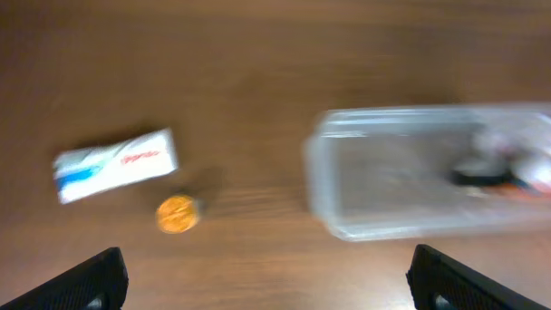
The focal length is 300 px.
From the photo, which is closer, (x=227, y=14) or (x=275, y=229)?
(x=275, y=229)

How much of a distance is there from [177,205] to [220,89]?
0.536 feet

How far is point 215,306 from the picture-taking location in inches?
13.98

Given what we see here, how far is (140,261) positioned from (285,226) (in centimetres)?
18.1

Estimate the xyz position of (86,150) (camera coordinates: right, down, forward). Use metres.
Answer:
(-0.213, -0.005, 0.326)

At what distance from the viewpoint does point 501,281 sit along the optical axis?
41.5 centimetres

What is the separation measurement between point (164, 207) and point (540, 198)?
1.741ft

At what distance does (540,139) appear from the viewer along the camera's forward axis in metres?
0.342

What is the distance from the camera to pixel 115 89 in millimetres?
368

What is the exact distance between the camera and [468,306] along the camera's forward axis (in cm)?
6.9

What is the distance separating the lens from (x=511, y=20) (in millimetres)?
474

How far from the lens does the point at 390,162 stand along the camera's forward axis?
0.410 meters

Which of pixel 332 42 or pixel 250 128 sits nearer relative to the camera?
pixel 250 128

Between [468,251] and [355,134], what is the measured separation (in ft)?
0.755

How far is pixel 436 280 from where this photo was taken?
8.2cm

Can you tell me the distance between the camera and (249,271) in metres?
0.366

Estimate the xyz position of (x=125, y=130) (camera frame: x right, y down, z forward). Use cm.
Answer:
(-18.8, -3.1, 36.4)

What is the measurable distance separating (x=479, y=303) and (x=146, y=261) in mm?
361

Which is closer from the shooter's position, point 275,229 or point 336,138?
point 275,229

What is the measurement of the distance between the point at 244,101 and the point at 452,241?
1.144ft

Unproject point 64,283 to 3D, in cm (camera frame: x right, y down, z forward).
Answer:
(-5.0, 3.1, 6.8)
